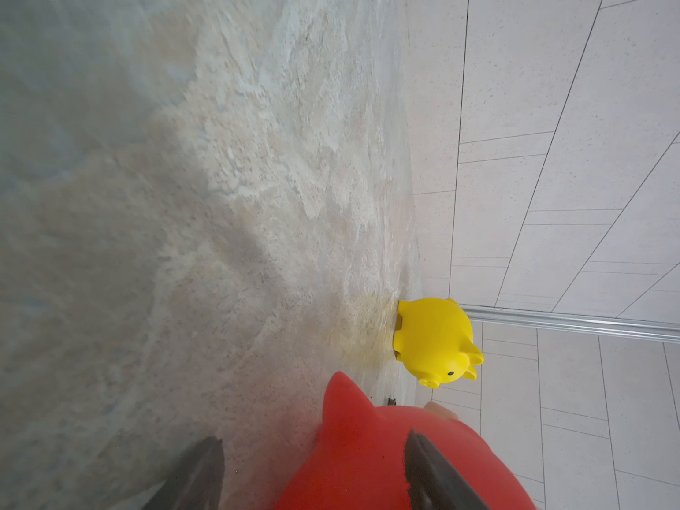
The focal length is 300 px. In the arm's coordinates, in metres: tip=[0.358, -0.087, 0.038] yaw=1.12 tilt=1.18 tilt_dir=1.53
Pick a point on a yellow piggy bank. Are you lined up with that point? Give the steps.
Yellow piggy bank: at (437, 351)
Where the gripper would land if lowered straight down: (241, 424)
Error right in the picture ≈ 0.321 m
Error up in the picture ≈ -0.067 m, ignoring height (the point only appears above the landing spot because of the viewpoint)
Picture right, in the arm's axes = (cos(yaw), sin(yaw)) = (cos(1.12), sin(1.12)) = (0.436, 0.900)
Picture up, in the arm's axes = (-sin(yaw), cos(yaw)) = (-0.900, 0.436)
Move = error right × picture right + error up × picture up = 0.321 × (0.436, 0.900) + (-0.067) × (-0.900, 0.436) = (0.200, 0.260) m
Goal = tip + move = (0.358, -0.087) + (0.200, 0.260) = (0.558, 0.173) m
Distance to move = √(0.200² + 0.260²) = 0.328 m
Lined up (within 0.02 m)? 0.328 ≥ 0.02, so no
